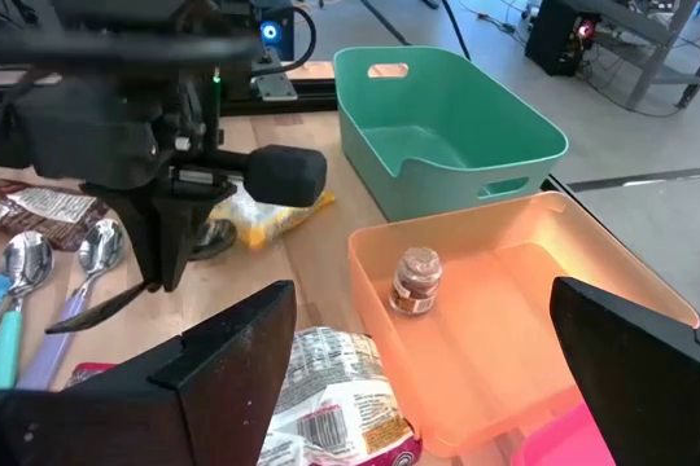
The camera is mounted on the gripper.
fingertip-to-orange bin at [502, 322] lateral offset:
right 3.6 inches
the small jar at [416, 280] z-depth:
14.0 inches
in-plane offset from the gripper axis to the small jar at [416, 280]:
right 0.3 inches, then down 4.3 inches
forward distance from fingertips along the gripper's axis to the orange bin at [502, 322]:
9.8 inches
